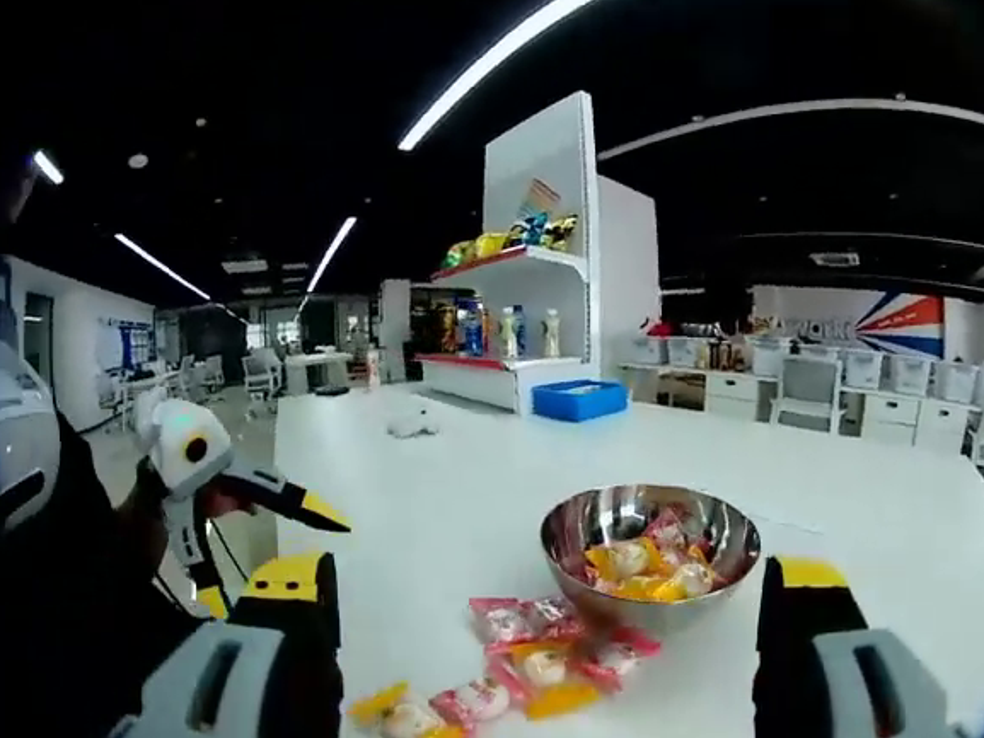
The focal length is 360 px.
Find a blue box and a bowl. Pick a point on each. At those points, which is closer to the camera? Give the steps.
Blue box: at (555, 399), depth ≈ 107.6 cm
Bowl: at (616, 513), depth ≈ 37.2 cm
Compare the depths: 37.2 < 107.6
Answer: bowl
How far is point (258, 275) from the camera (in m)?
5.038
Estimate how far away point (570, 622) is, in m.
0.263
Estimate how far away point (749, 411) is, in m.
2.153
